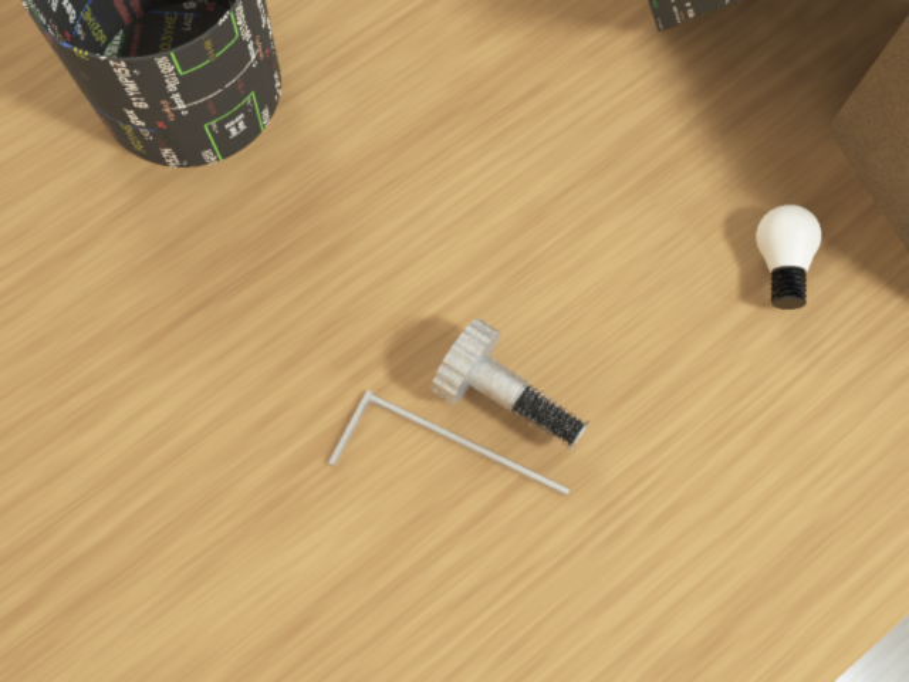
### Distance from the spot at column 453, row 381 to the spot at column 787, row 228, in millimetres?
126 millimetres

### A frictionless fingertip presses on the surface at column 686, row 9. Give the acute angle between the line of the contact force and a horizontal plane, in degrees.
0 degrees

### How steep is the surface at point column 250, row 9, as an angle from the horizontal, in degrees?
89 degrees

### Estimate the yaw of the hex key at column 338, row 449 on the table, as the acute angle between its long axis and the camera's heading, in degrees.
67 degrees

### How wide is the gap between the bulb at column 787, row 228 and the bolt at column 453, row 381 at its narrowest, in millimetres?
78 millimetres

